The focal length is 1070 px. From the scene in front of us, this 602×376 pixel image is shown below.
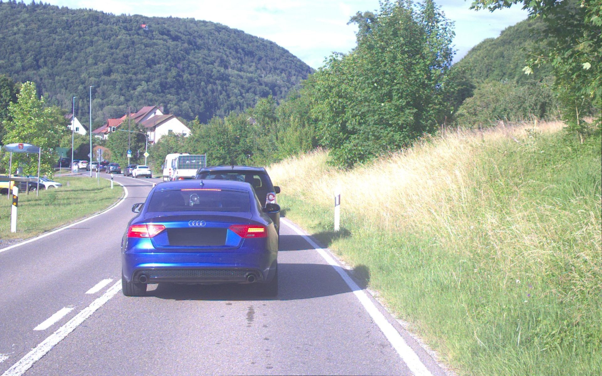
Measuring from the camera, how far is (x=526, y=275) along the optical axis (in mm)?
12388

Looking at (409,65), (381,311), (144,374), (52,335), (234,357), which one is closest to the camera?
(144,374)

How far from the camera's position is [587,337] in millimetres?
8045

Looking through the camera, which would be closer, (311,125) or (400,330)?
(400,330)

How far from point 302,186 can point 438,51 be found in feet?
30.3

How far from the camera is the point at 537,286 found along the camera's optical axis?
10.8 metres

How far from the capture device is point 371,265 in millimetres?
16409

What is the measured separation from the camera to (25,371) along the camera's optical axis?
7963mm

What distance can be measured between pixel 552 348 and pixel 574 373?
0.96 m

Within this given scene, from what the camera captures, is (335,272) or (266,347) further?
(335,272)

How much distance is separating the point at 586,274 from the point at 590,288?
930 mm

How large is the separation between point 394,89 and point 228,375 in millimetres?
38839

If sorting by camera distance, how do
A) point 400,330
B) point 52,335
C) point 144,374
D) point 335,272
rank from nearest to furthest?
point 144,374 < point 52,335 < point 400,330 < point 335,272

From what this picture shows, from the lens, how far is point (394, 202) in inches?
1031

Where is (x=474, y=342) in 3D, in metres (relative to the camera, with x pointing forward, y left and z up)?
(8.88, -1.45, -1.30)

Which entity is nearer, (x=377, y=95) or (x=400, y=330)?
(x=400, y=330)

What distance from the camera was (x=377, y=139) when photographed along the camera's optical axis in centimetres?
4749

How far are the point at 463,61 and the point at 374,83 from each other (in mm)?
4729

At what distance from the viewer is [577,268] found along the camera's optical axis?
11098 millimetres

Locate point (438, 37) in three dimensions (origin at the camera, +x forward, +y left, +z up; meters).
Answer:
(46.52, -6.05, 6.30)

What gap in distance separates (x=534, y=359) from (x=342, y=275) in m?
8.03

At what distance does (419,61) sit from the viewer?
46.0m

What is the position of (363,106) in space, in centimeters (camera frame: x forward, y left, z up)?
(4728, -283, 342)
